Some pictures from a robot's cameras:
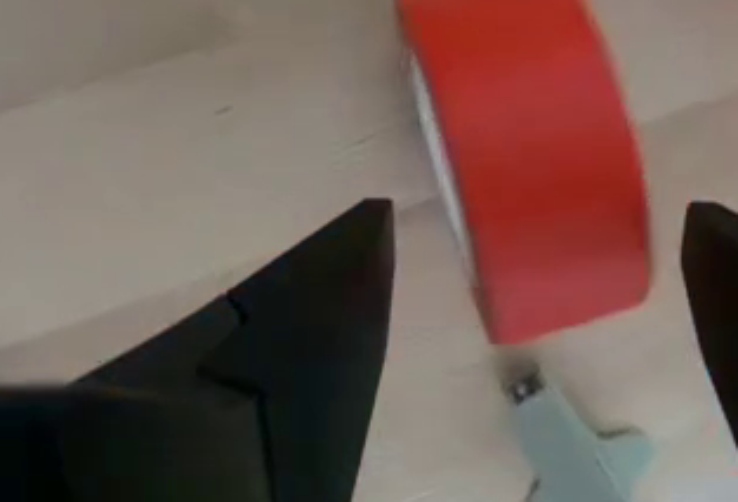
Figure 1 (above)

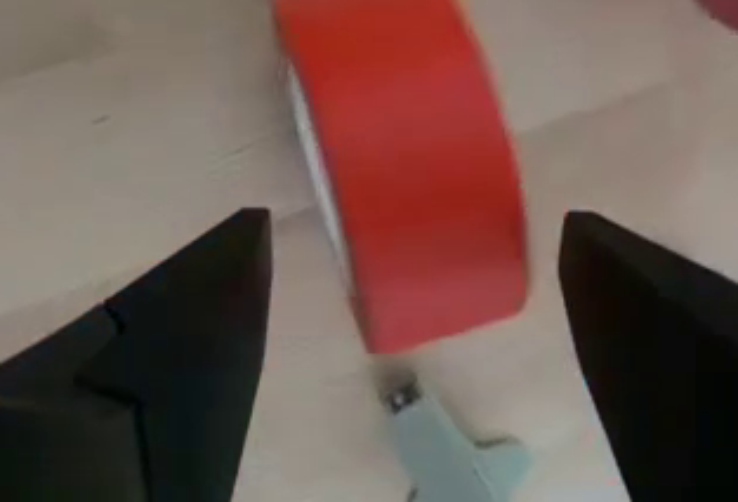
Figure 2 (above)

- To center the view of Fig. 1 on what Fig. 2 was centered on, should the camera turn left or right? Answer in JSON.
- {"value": "right"}
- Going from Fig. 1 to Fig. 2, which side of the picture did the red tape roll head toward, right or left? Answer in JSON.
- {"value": "left"}
